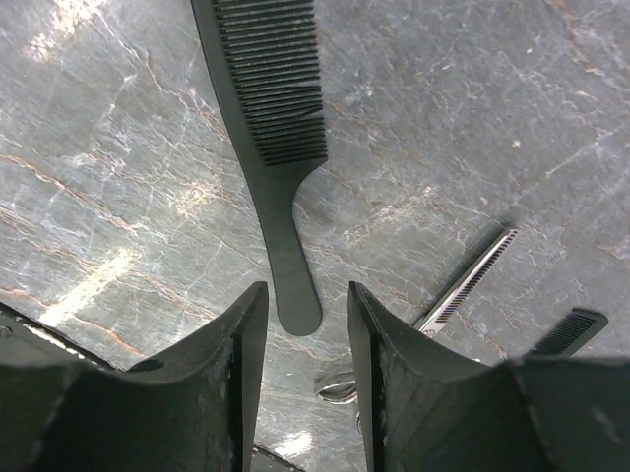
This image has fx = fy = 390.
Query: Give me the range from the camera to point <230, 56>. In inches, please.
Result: 4.9 inches
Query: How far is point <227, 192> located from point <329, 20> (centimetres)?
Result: 7.1 centimetres
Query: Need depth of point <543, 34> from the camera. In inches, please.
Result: 5.1 inches
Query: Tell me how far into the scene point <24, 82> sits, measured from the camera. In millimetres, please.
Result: 123 millimetres
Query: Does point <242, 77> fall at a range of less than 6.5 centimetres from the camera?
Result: No
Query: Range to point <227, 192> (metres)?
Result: 0.152 metres
